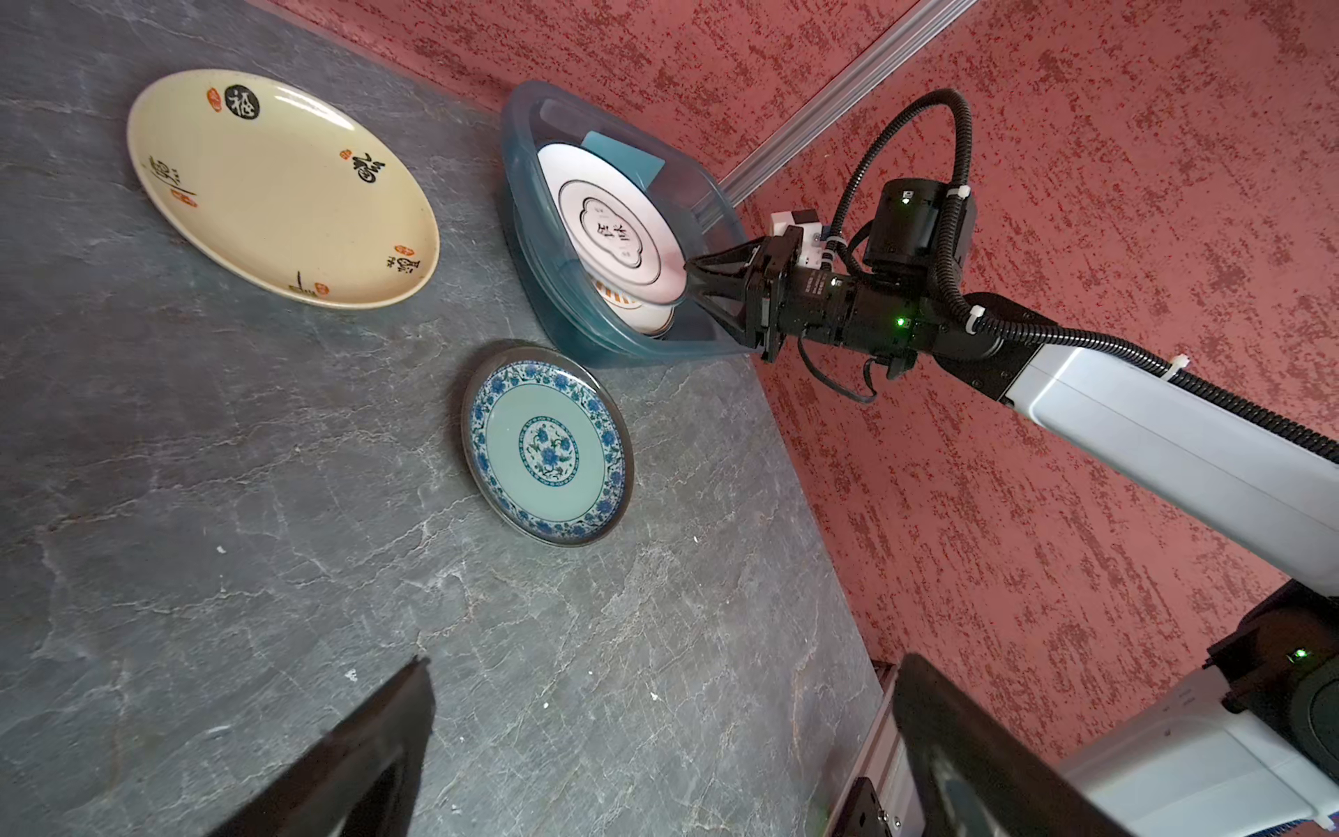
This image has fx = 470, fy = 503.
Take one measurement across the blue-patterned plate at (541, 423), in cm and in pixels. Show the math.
Physical span ~ 14.9 cm
Edge pixels: (499, 353), (595, 539)
Span in the image = sqrt((595 - 499)**2 + (539 - 353)**2) = 209 px
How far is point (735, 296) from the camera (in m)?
0.416
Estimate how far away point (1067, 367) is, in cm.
28.3
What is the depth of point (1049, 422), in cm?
29.1
